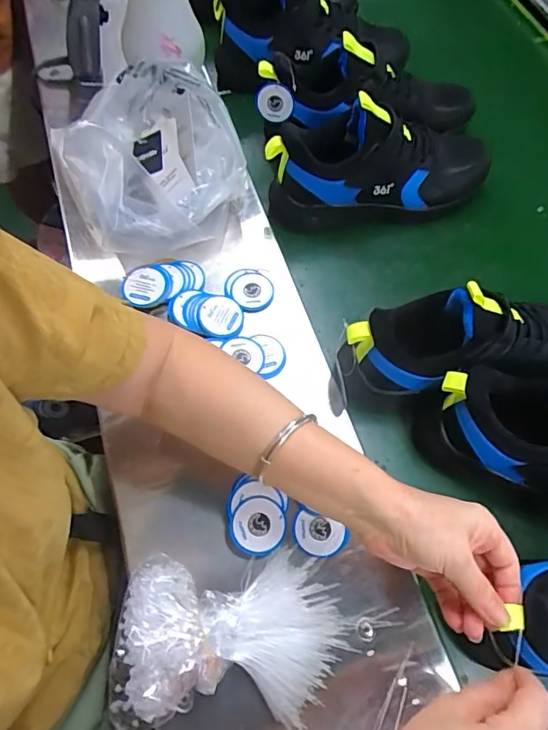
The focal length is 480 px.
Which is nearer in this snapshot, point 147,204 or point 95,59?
point 147,204

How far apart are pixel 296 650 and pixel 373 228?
49.5 cm

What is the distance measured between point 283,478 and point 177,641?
14.8 cm

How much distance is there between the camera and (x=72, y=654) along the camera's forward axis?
41.0 cm

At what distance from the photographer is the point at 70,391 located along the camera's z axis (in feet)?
1.07

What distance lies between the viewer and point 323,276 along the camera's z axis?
0.59 meters

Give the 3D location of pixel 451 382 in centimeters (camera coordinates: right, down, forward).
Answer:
(15.7, 1.5, 42.5)

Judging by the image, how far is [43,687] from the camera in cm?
39.5

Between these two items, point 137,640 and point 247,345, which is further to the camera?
point 247,345

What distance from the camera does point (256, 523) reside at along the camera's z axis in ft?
1.39

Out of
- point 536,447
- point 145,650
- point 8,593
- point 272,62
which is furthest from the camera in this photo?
point 272,62

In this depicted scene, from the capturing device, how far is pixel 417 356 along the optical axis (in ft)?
1.49

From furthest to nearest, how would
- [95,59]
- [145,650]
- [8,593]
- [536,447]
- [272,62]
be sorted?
[95,59] → [272,62] → [536,447] → [145,650] → [8,593]

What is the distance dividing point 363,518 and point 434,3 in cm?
97.2

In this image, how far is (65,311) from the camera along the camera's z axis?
293mm

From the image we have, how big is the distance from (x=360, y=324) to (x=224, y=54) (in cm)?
52.7

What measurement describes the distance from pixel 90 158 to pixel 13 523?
0.38 m

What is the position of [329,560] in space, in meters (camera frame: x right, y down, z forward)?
(0.049, 0.172, 0.426)

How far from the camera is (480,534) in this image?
346 mm

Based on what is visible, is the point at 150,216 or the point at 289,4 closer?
the point at 150,216

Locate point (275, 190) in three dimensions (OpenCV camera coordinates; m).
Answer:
(0.002, -0.212, 0.584)

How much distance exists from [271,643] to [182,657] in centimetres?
6.8

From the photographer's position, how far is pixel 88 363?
0.32m
